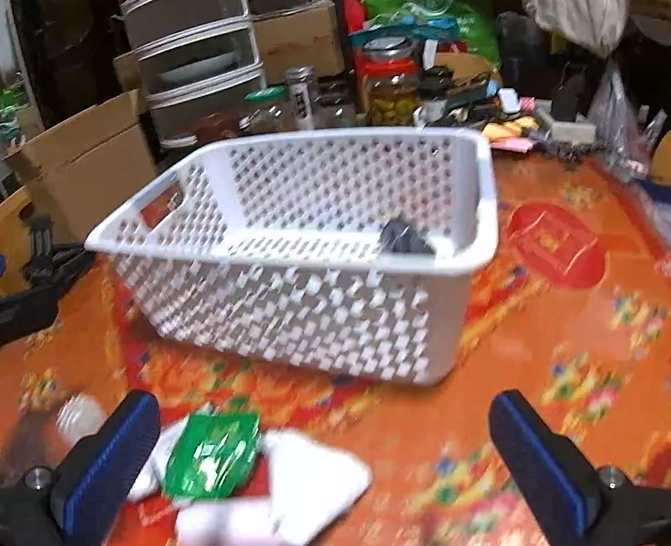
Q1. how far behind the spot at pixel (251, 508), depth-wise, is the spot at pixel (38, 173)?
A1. 25.2cm

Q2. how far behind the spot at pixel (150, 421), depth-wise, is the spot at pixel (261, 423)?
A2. 17.5cm

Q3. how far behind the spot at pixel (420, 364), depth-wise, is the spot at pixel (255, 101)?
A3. 28.5cm

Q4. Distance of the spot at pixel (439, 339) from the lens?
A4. 23.0cm

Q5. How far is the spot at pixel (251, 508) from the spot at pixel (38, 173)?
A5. 54.8cm

